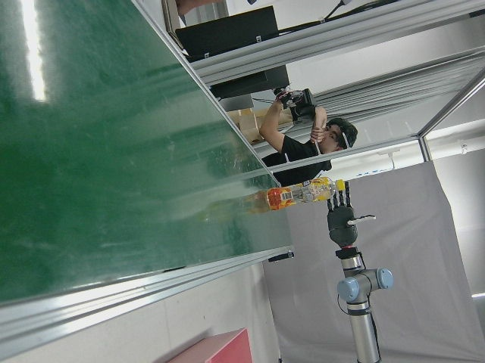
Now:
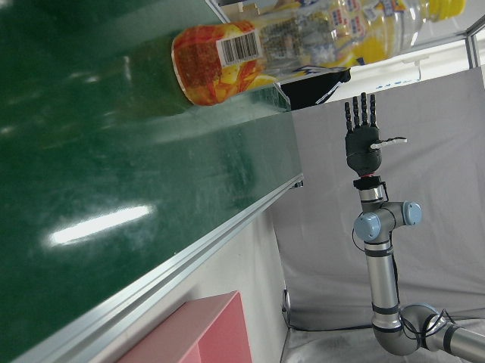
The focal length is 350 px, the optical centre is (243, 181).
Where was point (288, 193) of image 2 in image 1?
[281, 264]
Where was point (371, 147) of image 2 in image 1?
[348, 223]
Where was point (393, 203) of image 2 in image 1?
[369, 270]
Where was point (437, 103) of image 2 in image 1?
[401, 189]
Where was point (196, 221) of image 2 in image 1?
[236, 246]
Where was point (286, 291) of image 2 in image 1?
[281, 360]
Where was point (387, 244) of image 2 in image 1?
[366, 304]
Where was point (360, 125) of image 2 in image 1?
[338, 205]
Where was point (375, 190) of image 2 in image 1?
[354, 259]
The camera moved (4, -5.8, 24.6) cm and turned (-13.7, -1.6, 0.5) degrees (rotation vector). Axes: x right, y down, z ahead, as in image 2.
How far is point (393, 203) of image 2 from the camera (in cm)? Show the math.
Match in image 1: (369, 270)
Lens distortion: small
Corrected for the turn = (369, 270) rotated by (13.7, 1.6, -0.5) degrees = (377, 184)
Parallax in y = 184 − 203 = -19 px
Pixels from centre = 184 − 181 = 3 px
Depth = (focal length × move down − pixels from centre × move ahead) ÷ parallax = (350 × (-5.8) − 3 × 24.6) ÷ (-19) = (-2030 − 73.8) ÷ (-19) = -2103.8 ÷ (-19) = 110.7 cm
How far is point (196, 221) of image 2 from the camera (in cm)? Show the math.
Match in image 1: (236, 246)
Lens distortion: small
Corrected for the turn = (236, 246) rotated by (13.7, 1.6, -0.5) degrees = (246, 162)
Parallax in y = 162 − 221 = -59 px
Pixels from centre = 162 − 181 = -19 px
Depth = (focal length × move down − pixels from centre × move ahead) ÷ parallax = (350 × (-5.8) − (-19) × 24.6) ÷ (-59) = (-2030 − (-467.4)) ÷ (-59) = -1562.6 ÷ (-59) = 26.5 cm
